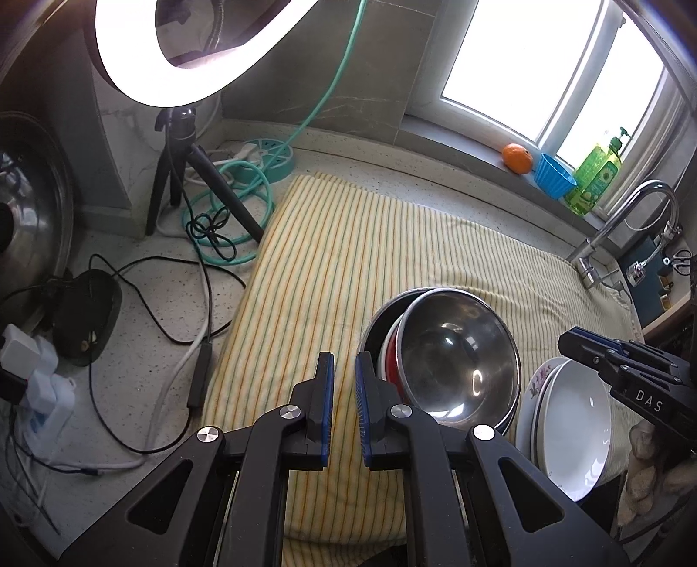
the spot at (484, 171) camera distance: 45.7 centimetres.
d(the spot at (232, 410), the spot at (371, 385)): 16.3 centimetres.
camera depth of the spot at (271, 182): 39.7 centimetres.
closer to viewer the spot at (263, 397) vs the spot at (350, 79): The spot at (263, 397).
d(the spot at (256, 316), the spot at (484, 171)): 50.3 centimetres.
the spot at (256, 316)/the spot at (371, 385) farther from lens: The spot at (256, 316).
